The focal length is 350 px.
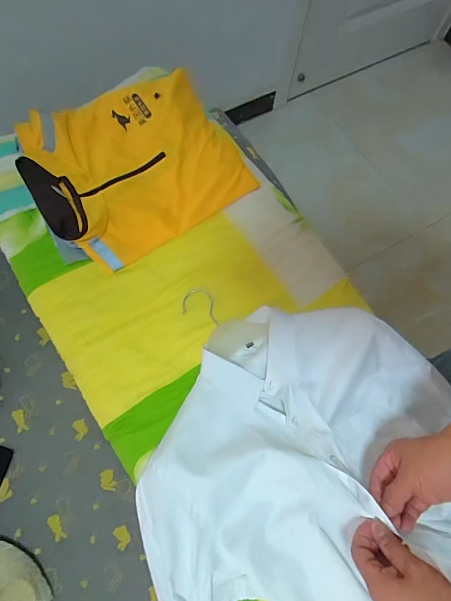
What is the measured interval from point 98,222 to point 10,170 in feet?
0.759

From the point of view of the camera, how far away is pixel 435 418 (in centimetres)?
53.0

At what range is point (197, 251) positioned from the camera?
631mm

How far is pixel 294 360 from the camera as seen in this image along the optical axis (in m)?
0.532

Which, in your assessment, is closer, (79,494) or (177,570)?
(177,570)

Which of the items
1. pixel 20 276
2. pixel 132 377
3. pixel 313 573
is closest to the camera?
pixel 313 573

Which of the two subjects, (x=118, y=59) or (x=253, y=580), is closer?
(x=253, y=580)

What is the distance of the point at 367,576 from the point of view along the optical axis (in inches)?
14.95

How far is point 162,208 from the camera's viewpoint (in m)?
0.649

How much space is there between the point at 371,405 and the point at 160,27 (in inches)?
53.42

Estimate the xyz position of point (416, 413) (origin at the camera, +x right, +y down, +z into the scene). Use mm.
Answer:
(287, 169, 526)

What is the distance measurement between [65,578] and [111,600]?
0.080m

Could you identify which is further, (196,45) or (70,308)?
(196,45)

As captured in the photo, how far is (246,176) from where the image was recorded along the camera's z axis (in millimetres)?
679

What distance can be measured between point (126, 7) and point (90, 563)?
1.497m

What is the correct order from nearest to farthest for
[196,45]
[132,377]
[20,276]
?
[132,377] < [20,276] < [196,45]

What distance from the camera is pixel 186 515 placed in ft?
1.525

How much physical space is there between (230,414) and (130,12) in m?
1.343

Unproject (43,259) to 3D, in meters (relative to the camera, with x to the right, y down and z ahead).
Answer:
(-0.321, -0.073, 0.620)

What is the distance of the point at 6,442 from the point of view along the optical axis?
0.607m

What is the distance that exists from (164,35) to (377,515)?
1.482m

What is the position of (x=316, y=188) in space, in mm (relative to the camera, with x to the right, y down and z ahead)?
(410, -505, 1576)

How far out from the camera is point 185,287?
611 millimetres
